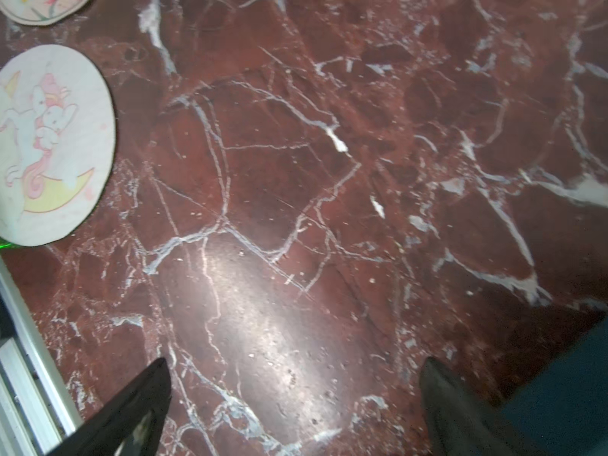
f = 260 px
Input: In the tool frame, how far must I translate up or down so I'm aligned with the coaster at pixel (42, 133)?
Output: Shift 51 mm up.
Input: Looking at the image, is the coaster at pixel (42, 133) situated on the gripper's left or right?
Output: The coaster at pixel (42, 133)? left.
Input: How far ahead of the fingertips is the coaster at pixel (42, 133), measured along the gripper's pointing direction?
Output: 189 mm in the pointing direction.
